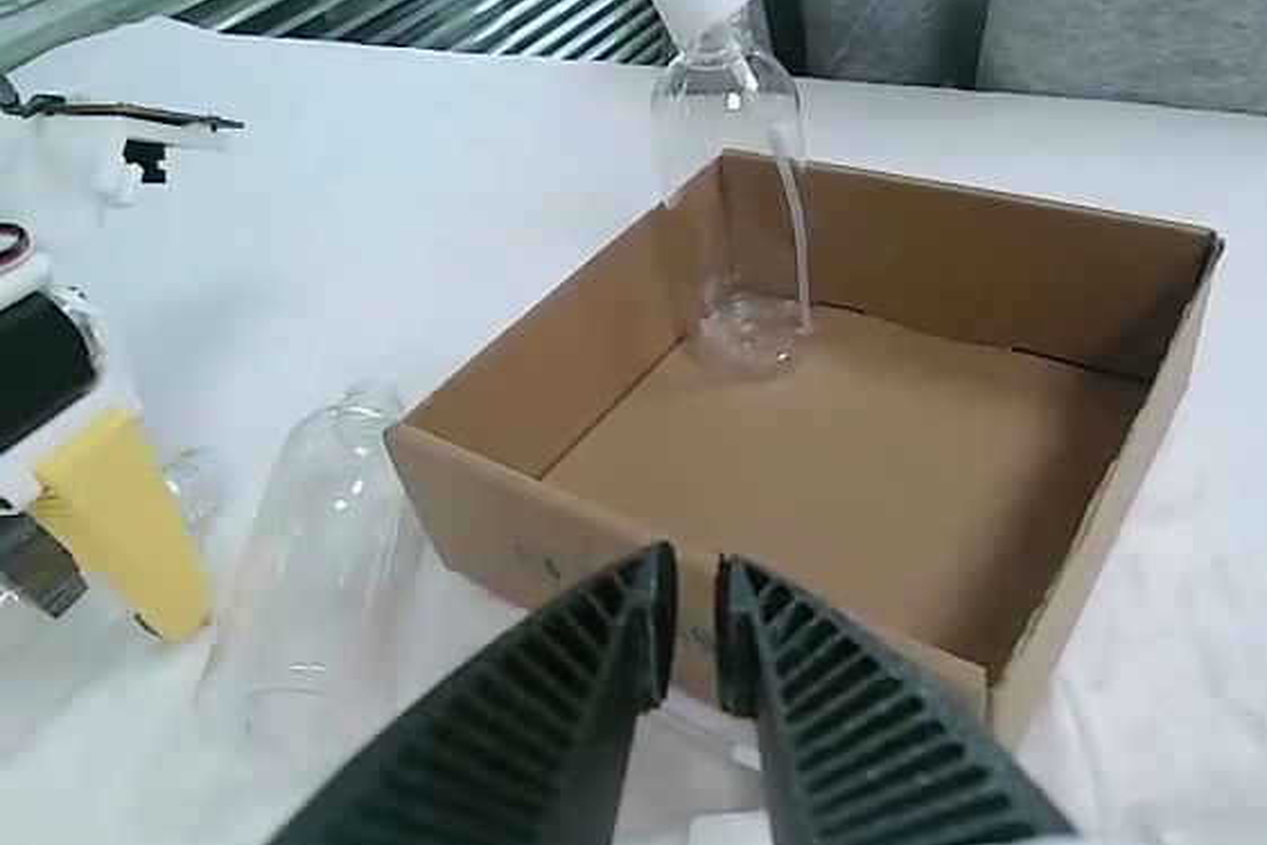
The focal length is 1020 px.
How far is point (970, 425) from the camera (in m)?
0.30
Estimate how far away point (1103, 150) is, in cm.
41.2
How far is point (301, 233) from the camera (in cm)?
43.3
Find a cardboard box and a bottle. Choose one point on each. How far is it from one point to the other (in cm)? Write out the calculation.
Cardboard box: pixel (940, 471), depth ≈ 28.8 cm
Bottle: pixel (726, 98), depth ≈ 27.7 cm
Offset across the image ≈ 11.9 cm
Depth offset = 28.8 - 27.7 = 1.1 cm
Distance = √(offset across the image² + depth offset²) = √(11.9² + 1.1²) = 12.0 cm
